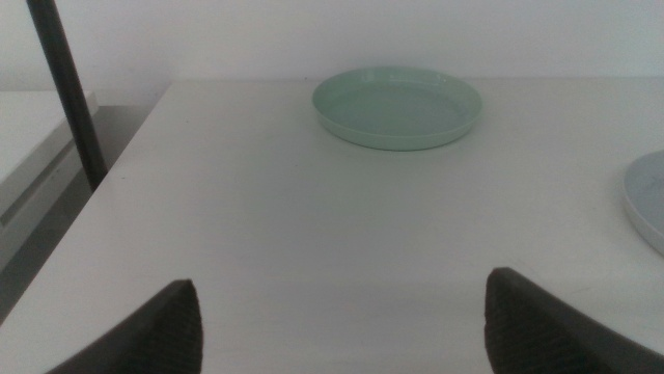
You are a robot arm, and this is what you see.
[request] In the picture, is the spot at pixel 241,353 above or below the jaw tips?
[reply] The spot at pixel 241,353 appears below the jaw tips in the picture.
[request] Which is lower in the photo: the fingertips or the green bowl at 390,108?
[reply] The fingertips are lower in the photo.
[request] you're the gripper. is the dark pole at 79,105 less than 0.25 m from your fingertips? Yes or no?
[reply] no
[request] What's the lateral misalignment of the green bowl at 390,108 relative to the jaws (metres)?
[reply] 0.065 m right, roughly.
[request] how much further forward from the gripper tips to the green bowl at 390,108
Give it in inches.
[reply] It's 17.3 in.
